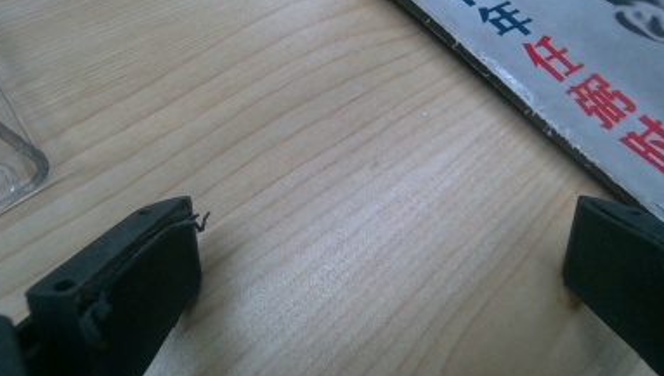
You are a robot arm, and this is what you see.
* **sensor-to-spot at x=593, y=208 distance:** 7.4 cm.
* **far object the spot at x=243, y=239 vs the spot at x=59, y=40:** The spot at x=59, y=40.
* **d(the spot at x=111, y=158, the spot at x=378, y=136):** 8.0 cm.
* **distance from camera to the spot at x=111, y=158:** 11.3 cm.
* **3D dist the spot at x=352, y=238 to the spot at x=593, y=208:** 5.5 cm.
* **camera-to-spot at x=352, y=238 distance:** 10.0 cm.
